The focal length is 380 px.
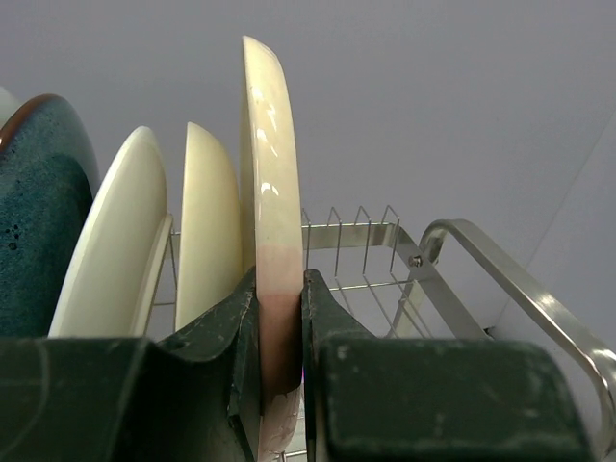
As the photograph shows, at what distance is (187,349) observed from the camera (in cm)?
7.1

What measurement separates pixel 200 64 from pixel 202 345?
36.9cm

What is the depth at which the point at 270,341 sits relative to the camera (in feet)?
0.353

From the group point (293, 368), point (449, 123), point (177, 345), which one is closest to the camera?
point (177, 345)

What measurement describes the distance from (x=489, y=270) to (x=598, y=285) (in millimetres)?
462

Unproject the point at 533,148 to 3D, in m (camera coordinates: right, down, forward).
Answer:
(0.339, -0.125, 0.544)

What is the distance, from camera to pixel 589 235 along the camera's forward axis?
0.591m

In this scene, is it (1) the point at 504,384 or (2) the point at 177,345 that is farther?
(2) the point at 177,345

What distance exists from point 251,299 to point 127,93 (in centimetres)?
35.1

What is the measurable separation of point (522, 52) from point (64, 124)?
50.7cm

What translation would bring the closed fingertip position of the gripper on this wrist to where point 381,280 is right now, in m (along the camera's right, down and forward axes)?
(0.136, 0.057, 0.462)

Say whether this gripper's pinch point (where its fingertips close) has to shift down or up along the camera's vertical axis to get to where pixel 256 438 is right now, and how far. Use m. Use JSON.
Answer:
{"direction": "down", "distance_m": 0.037}

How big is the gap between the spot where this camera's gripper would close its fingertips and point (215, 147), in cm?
6.7

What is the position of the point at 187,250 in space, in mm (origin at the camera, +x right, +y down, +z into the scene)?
(-40, 6, 134)

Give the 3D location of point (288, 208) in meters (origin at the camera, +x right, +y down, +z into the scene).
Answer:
(-0.004, -0.008, 0.111)

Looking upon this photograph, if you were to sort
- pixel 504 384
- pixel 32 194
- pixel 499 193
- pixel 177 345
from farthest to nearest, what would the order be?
pixel 499 193, pixel 32 194, pixel 177 345, pixel 504 384

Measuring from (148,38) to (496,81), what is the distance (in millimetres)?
408

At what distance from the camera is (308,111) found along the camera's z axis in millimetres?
430

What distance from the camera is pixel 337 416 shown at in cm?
3.1

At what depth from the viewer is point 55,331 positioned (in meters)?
0.113

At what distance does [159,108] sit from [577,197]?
24.95 inches

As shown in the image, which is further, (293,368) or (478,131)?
(478,131)

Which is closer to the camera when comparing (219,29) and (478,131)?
(219,29)

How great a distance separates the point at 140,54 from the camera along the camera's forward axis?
1.180 feet

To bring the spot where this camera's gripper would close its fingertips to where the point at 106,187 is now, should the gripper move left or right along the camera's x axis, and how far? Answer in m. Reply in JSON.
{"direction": "left", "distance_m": 0.068}

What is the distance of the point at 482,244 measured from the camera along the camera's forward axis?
0.925 ft

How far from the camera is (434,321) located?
0.660 metres
